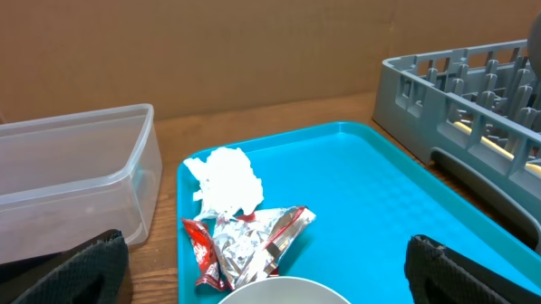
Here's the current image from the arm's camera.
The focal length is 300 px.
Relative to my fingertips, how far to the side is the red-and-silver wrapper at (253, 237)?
Left: 0.013 meters
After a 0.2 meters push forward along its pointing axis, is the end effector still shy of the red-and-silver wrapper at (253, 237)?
No
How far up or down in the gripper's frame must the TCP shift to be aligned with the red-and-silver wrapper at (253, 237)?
Down: 0.130 meters
